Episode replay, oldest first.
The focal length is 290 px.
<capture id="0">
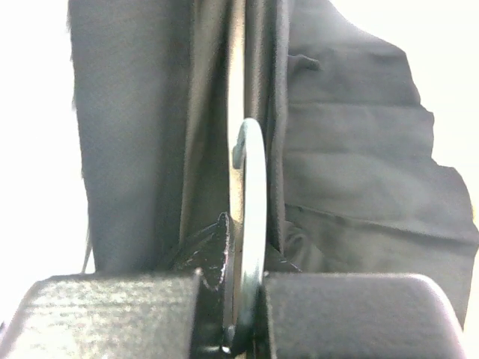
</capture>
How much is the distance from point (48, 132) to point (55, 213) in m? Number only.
0.083

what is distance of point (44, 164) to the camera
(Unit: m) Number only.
0.291

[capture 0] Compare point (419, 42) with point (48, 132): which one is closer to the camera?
point (48, 132)

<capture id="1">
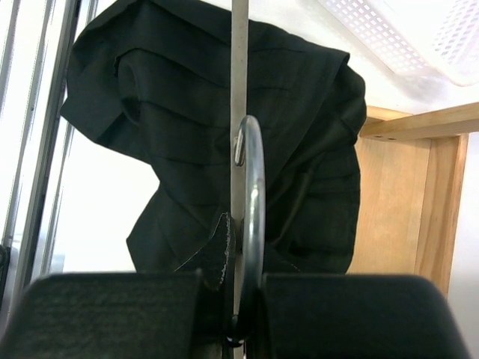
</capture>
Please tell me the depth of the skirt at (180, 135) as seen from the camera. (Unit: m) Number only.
0.294

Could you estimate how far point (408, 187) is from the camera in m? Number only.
0.437

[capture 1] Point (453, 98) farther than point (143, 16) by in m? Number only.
0.181

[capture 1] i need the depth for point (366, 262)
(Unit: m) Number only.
0.427

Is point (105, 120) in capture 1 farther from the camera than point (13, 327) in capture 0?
Yes.

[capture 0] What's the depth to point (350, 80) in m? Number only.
0.323

